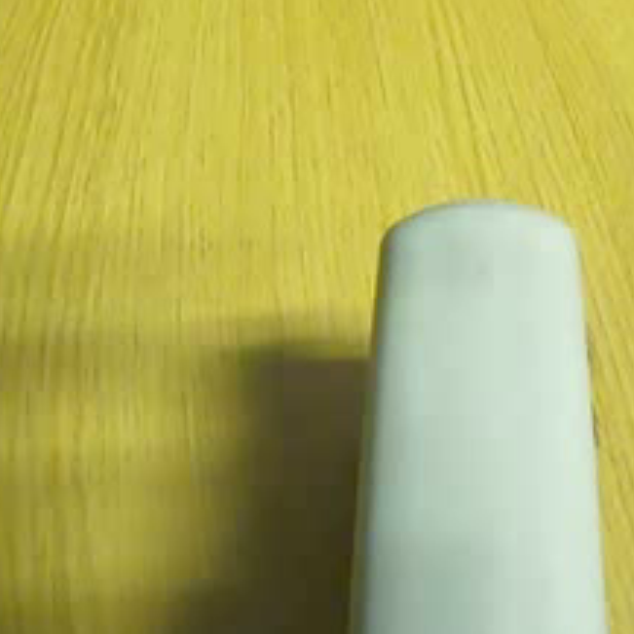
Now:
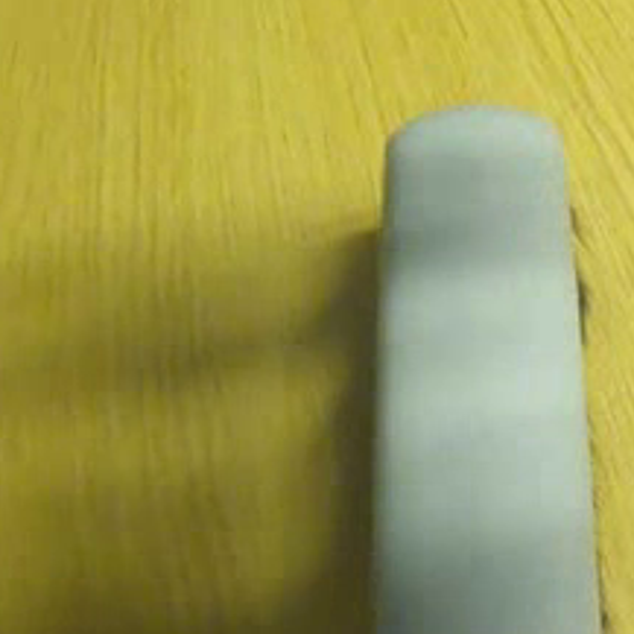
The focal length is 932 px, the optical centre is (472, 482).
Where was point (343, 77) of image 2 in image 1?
[269, 117]
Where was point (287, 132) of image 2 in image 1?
[207, 158]
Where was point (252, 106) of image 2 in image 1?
[178, 126]
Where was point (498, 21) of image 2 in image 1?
[421, 96]
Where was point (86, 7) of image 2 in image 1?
out of view
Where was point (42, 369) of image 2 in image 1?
out of view
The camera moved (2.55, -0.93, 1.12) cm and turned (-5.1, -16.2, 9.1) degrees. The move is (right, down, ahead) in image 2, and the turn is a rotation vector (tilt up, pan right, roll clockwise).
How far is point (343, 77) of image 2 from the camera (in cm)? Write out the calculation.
Match in image 1: (269, 117)
Lens distortion: too large to triangulate
Depth by eye: about 22.5 cm
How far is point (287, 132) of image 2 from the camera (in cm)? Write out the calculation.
Match in image 1: (207, 158)
Lens distortion: too large to triangulate
Depth by eye: about 22.0 cm
